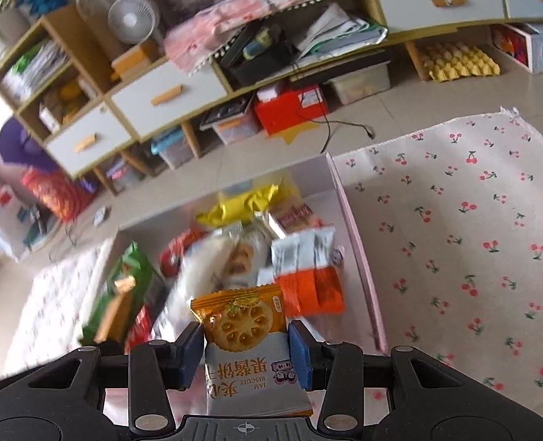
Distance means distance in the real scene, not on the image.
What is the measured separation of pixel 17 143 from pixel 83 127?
0.403 m

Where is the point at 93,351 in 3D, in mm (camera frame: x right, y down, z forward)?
(-51, 37, 77)

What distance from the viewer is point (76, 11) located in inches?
32.94

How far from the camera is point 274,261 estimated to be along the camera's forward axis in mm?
227

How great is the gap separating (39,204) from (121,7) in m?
1.141

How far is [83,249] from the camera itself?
3.713 feet

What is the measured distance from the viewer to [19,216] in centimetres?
138.8

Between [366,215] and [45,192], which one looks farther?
[45,192]

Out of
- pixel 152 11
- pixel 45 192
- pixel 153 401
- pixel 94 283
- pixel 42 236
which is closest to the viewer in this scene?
pixel 153 401

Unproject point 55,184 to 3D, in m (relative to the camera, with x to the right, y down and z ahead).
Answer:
(-0.991, -0.189, 1.252)

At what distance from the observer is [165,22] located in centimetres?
99.2

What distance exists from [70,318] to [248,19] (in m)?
0.874

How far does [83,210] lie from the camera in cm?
136.1

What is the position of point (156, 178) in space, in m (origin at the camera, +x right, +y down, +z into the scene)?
(-0.463, -0.177, 1.246)

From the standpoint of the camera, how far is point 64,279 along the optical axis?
422 millimetres

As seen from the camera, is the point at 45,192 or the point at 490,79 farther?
the point at 45,192

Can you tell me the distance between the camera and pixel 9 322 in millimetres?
1117

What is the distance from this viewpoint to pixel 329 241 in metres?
0.219

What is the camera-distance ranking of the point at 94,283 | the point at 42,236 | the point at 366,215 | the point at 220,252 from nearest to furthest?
the point at 220,252 < the point at 366,215 < the point at 94,283 < the point at 42,236

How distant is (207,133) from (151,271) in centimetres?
98.5

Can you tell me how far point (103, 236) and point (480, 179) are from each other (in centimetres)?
121.3

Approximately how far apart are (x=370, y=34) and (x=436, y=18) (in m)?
0.244

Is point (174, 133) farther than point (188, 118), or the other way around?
point (174, 133)
